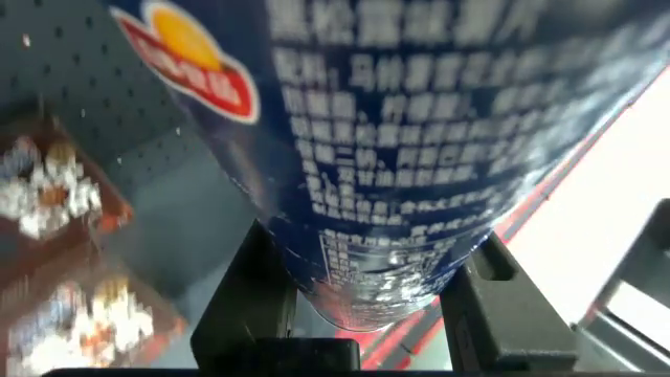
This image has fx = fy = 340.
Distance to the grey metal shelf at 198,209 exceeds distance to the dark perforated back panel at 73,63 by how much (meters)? 0.088 meters.
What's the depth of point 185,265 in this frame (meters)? 0.354 meters.
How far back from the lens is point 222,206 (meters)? 0.398 meters.
